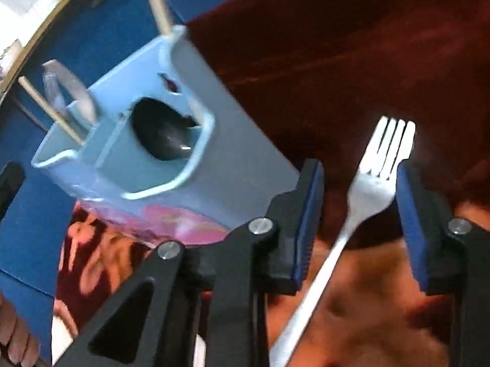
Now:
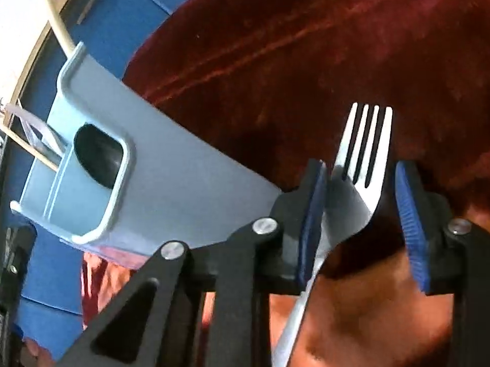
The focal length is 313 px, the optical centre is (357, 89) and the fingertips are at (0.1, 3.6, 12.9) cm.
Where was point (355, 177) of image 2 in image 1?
[379, 172]
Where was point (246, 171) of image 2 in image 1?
[287, 161]
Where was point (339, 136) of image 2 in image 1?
[366, 142]
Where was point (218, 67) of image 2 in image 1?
[252, 74]
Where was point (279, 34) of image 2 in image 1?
[314, 56]
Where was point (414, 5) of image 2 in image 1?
[435, 49]
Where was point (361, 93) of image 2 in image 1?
[388, 110]
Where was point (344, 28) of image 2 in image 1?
[375, 59]
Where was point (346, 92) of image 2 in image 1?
[375, 108]
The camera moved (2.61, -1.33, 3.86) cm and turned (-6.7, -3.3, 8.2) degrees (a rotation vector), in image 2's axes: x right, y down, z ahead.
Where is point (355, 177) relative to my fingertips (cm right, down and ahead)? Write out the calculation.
Match in image 1: (379, 172)
Lens distortion: small
With the camera's turn undone = (379, 172) rotated by (6.7, 3.3, -8.2) degrees = (405, 129)
Parallax in x = 405 - 355 = 50 px
Pixels from centre = 405 - 357 = 48 px
Depth = (focal length * move right - pixels from centre * move ahead) / parallax = (313 * 2.61 - 48 * 3.86) / 50 = (816.93 - 185.28) / 50 = 631.65 / 50 = 12.6 cm
Right of the camera = (x - centre x) * depth / focal length = (355 - 357) * 12.6 / 313 = -0.1 cm
Down from the camera = (y - centre y) * depth / focal length = (177 - 89) * 12.6 / 313 = 3.5 cm
From the fingertips = (right, down, depth) - fingertips = (-0.1, 3.5, 12.6) - (0.1, 3.6, 12.9) = (-0.2, -0.1, -0.3) cm
Would the fingertips close on that exact spot? yes
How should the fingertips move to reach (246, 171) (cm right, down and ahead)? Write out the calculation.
Match in image 1: (287, 161)
Lens distortion: small
With the camera's turn undone = (287, 161) rotated by (6.7, 3.3, -8.2) degrees = (315, 131)
Parallax in x = 315 - 246 = 69 px
Pixels from centre = 315 - 357 = -42 px
Depth = (focal length * move right - pixels from centre * move ahead) / parallax = (313 * 2.61 - (-42) * 3.86) / 69 = (816.93 - (-162.12)) / 69 = 979.05 / 69 = 14.2 cm
Right of the camera ≈ -5.4 cm
Down from the camera ≈ 4.0 cm
From the fingertips = (right, down, depth) - fingertips = (-5.4, 4.0, 14.2) - (0.1, 3.6, 12.9) = (-5.5, 0.4, 1.3) cm
Would the fingertips close on that exact spot? no
